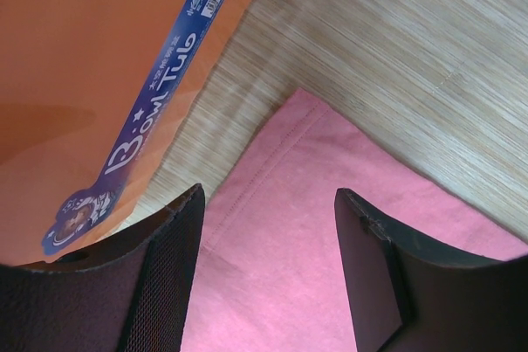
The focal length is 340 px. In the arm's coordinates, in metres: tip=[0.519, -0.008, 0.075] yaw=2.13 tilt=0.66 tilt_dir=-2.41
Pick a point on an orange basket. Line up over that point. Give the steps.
Orange basket: pixel (87, 47)
Where the gripper would land: (285, 163)
Error right in the image ≈ -0.034 m
Error up in the image ≈ 0.058 m
Image right, in the arm's axes = (cos(yaw), sin(yaw)) = (cos(2.13), sin(2.13)) = (-0.531, 0.848)
Image up, in the arm's axes = (-sin(yaw), cos(yaw)) = (-0.848, -0.531)
Move = error right * image right + error up * image up = -0.034 * (-0.531, 0.848) + 0.058 * (-0.848, -0.531) = (-0.031, -0.060) m
New position = tip + move = (0.519, -0.008) + (-0.031, -0.060) = (0.488, -0.068) m
Distance to move = sqrt((-0.031)^2 + (-0.060)^2) = 0.068 m
Lined up already (within 0.02 m)? 0.068 >= 0.02, so no
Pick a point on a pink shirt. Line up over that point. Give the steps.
Pink shirt: pixel (288, 274)
Where the gripper would land: (285, 163)
Error right in the image ≈ 0.002 m
Error up in the image ≈ -0.076 m
Image right, in the arm's axes = (cos(yaw), sin(yaw)) = (cos(2.13), sin(2.13)) = (-0.531, 0.848)
Image up, in the arm's axes = (-sin(yaw), cos(yaw)) = (-0.848, -0.531)
Move = error right * image right + error up * image up = 0.002 * (-0.531, 0.848) + (-0.076) * (-0.848, -0.531) = (0.063, 0.042) m
New position = tip + move = (0.519, -0.008) + (0.063, 0.042) = (0.582, 0.034) m
Distance to move = sqrt(0.063^2 + 0.042^2) = 0.076 m
Lined up already (within 0.02 m)? 0.076 >= 0.02, so no
